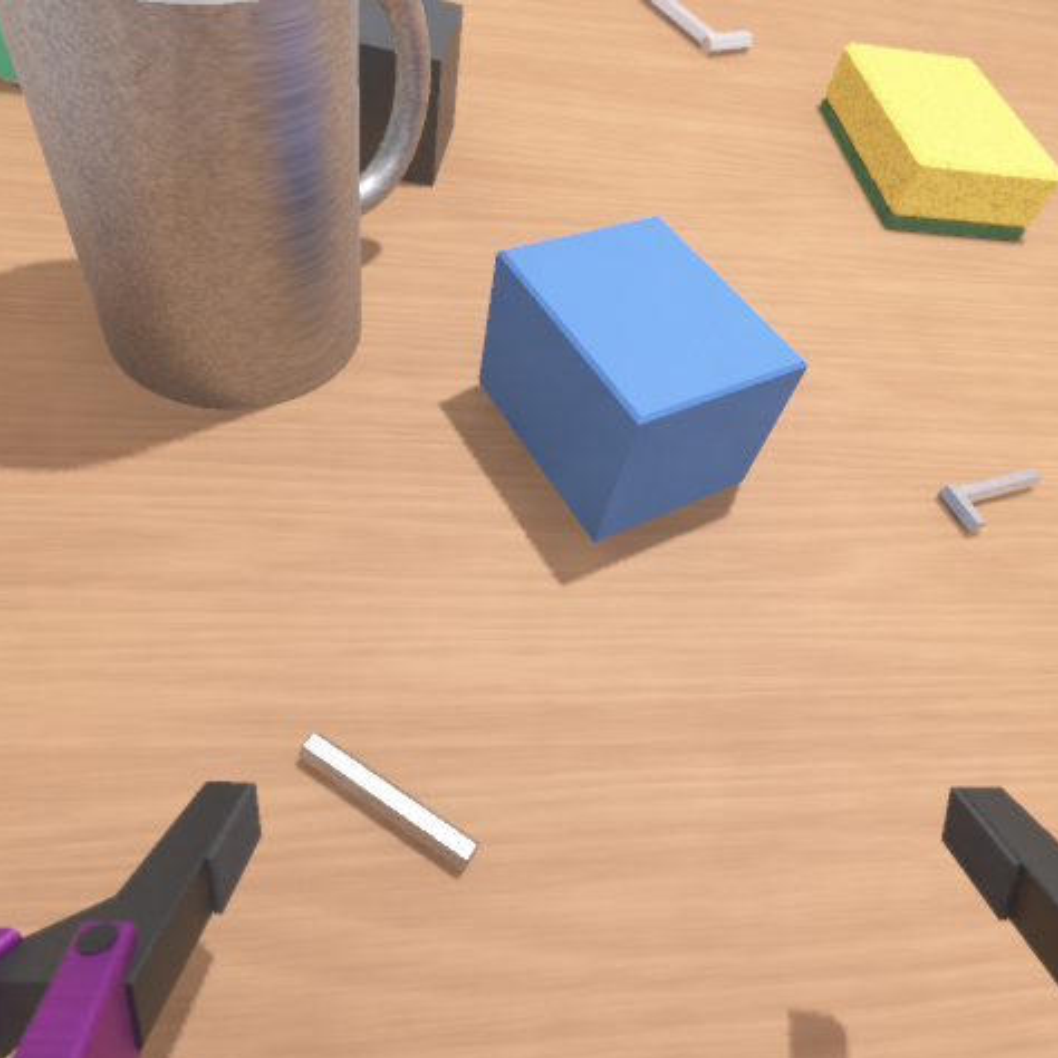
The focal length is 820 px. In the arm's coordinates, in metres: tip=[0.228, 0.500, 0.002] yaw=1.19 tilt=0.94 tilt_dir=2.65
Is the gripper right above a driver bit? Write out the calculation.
Driver bit: at (389, 800)
Where the gripper would land if it went straight down: (552, 878)
Error right in the image ≈ -0.035 m
Error up in the image ≈ 0.012 m
Image right, in the arm's axes = (cos(yaw), sin(yaw)) = (cos(1.19), sin(1.19)) = (0.372, 0.928)
Image up, in the arm's axes = (-sin(yaw), cos(yaw)) = (-0.928, 0.372)
Move = error right · image right + error up · image up = -0.035 · (0.372, 0.928) + 0.012 · (-0.928, 0.372) = (-0.024, -0.028) m
Target = tip + move = (0.228, 0.500) + (-0.024, -0.028) = (0.204, 0.472) m
Length of the move = √((-0.024)² + (-0.028)²) = 0.037 m
Lined up (within 0.02 m)? 0.037 ≥ 0.02, so no
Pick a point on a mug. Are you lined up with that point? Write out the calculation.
Mug: at (217, 179)
Where the gripper would land if it went straight down: (552, 878)
Error right in the image ≈ -0.083 m
Error up in the image ≈ 0.120 m
Image right, in the arm's axes = (cos(yaw), sin(yaw)) = (cos(1.19), sin(1.19)) = (0.372, 0.928)
Image up, in the arm's axes = (-sin(yaw), cos(yaw)) = (-0.928, 0.372)
Move = error right · image right + error up · image up = -0.083 · (0.372, 0.928) + 0.120 · (-0.928, 0.372) = (-0.142, -0.032) m
Target = tip + move = (0.228, 0.500) + (-0.142, -0.032) = (0.086, 0.468) m
Length of the move = √((-0.142)² + (-0.032)²) = 0.146 m
Lined up (within 0.02 m)? 0.146 ≥ 0.02, so no
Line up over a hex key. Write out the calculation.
Hex key: at (980, 492)
Where the gripper would land if it went straight down: (552, 878)
Error right in the image ≈ 0.129 m
Error up in the image ≈ 0.115 m
Image right, in the arm's axes = (cos(yaw), sin(yaw)) = (cos(1.19), sin(1.19)) = (0.372, 0.928)
Image up, in the arm's axes = (-sin(yaw), cos(yaw)) = (-0.928, 0.372)
Move = error right · image right + error up · image up = 0.129 · (0.372, 0.928) + 0.115 · (-0.928, 0.372) = (-0.059, 0.162) m
Target = tip + move = (0.228, 0.500) + (-0.059, 0.162) = (0.169, 0.662) m
Length of the move = √((-0.059)² + 0.162²) = 0.172 m
Lined up before moving (within 0.02 m)? 0.172 ≥ 0.02, so no
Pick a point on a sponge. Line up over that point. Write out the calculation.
Sponge: at (936, 146)
Where the gripper would land if it went straight down: (552, 878)
Error right in the image ≈ 0.146 m
Error up in the image ≈ 0.270 m
Image right, in the arm's axes = (cos(yaw), sin(yaw)) = (cos(1.19), sin(1.19)) = (0.372, 0.928)
Image up, in the arm's axes = (-sin(yaw), cos(yaw)) = (-0.928, 0.372)
Move = error right · image right + error up · image up = 0.146 · (0.372, 0.928) + 0.270 · (-0.928, 0.372) = (-0.196, 0.236) m
Target = tip + move = (0.228, 0.500) + (-0.196, 0.236) = (0.032, 0.736) m
Length of the move = √((-0.196)² + 0.236²) = 0.307 m
Lined up before moving (within 0.02 m)? 0.307 ≥ 0.02, so no
